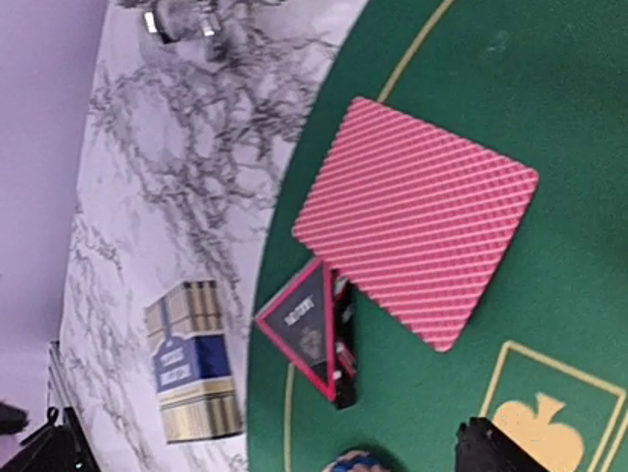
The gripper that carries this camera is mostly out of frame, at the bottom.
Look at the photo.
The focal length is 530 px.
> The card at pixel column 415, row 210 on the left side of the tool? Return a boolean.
false
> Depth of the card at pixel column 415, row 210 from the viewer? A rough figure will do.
about 17 centimetres
